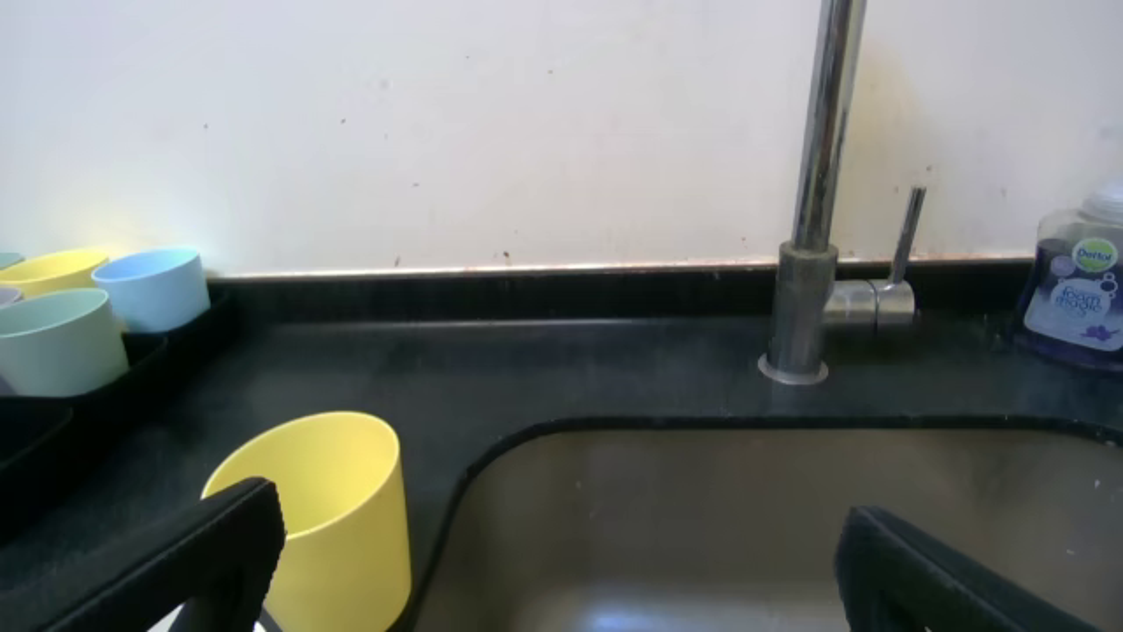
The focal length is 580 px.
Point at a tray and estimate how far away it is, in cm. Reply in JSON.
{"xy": [60, 430], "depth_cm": 35.0}
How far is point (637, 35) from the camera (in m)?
0.435
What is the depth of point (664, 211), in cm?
49.0
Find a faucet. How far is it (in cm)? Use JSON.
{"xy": [816, 301], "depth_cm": 39.1}
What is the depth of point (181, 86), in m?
0.470
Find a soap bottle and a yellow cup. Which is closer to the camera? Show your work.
Soap bottle: at (1071, 306), depth ≈ 41.6 cm
Yellow cup: at (329, 455), depth ≈ 26.9 cm
Depths: 26.9 < 41.6
Closer: yellow cup
